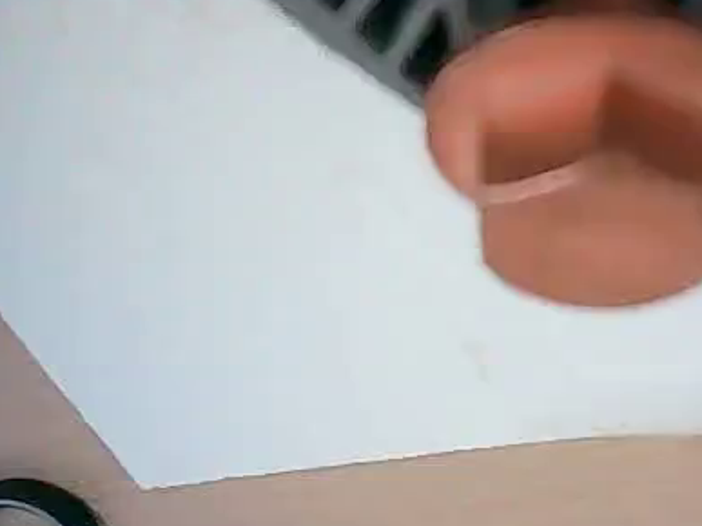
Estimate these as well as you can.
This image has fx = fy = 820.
### Let me know whether the point at <601, 525> is farther from the camera than 10 cm. Write 1 for yes and 0 for no.
1

### Give me the depth of the point at <610, 523>. Measure in cm. Round it.
22

### How far away from the viewer does the point at <113, 505> sit? Measure in cm. Round it.
24

### depth of the point at <572, 487>
Measure in cm. Round it.
22

